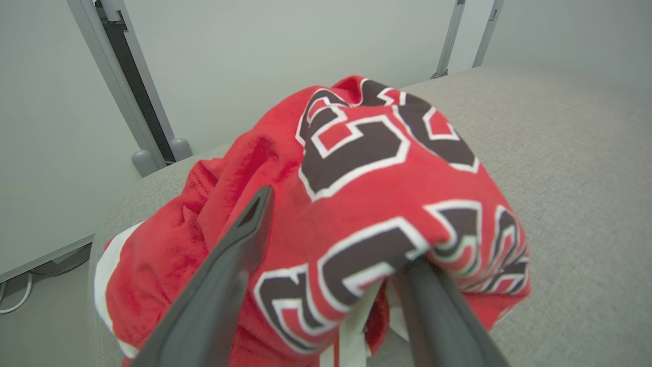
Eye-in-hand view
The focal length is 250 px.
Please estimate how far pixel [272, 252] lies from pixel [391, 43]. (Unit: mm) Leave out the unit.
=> 889
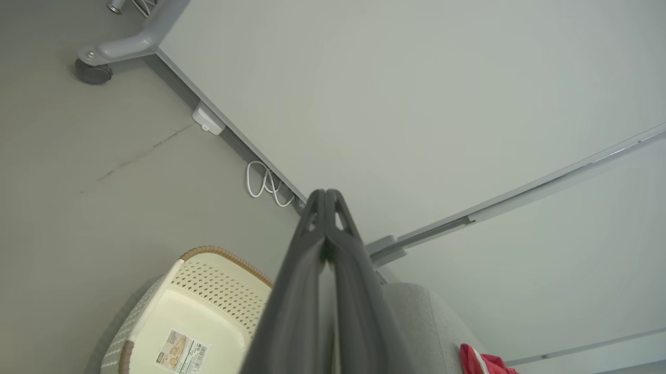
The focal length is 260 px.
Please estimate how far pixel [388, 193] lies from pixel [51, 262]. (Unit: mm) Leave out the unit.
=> 774
